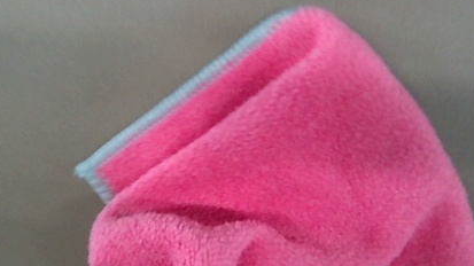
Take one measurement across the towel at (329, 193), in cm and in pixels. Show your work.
True size ≈ 13.1 cm
Endpoints: (96, 219), (459, 180)
Size in the image = √((459 - 96)² + (219 - 180)²) = 365 px
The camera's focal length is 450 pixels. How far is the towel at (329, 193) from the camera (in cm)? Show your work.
Depth = focal length · true size / size in the image = 450 · 13.1 / 365 = 16.2 cm
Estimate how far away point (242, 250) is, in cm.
15.1
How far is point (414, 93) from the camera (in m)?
0.168
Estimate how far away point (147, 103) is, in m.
0.175
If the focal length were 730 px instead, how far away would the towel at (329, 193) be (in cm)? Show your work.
Depth = focal length · true size / size in the image = 730 · 13.1 / 365 = 26.2 cm
